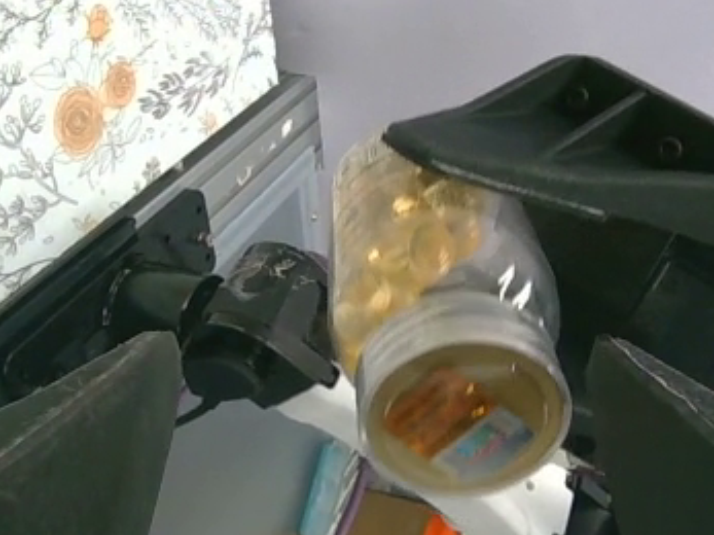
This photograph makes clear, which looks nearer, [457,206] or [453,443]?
[453,443]

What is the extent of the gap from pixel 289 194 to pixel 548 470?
1.103 feet

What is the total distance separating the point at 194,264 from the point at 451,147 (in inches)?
16.79

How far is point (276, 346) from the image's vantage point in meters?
0.430

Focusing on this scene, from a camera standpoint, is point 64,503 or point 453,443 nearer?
point 64,503

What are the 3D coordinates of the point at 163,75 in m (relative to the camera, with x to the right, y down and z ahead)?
(-0.124, -0.124, 0.521)

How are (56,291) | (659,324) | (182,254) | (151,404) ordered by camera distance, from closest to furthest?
(151,404), (659,324), (56,291), (182,254)

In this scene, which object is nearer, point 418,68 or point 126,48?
point 126,48

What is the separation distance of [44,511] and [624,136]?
6.78 inches

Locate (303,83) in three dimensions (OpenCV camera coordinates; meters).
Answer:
(-0.046, -0.159, 0.699)

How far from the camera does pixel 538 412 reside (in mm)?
147

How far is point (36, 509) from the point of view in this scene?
93 millimetres

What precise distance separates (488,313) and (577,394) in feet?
0.281

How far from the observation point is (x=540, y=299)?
161 mm

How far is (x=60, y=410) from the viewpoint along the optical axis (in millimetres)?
105

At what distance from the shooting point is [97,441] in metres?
0.112

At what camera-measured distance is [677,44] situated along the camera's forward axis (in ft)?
1.881

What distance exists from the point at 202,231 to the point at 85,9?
0.184 metres

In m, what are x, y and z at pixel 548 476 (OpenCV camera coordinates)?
(0.123, 0.133, 0.512)

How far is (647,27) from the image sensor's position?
576 millimetres

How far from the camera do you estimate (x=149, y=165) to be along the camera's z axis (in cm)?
52.3

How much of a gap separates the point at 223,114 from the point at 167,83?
7.3 cm

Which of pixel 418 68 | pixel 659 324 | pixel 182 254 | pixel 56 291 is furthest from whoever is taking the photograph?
pixel 418 68
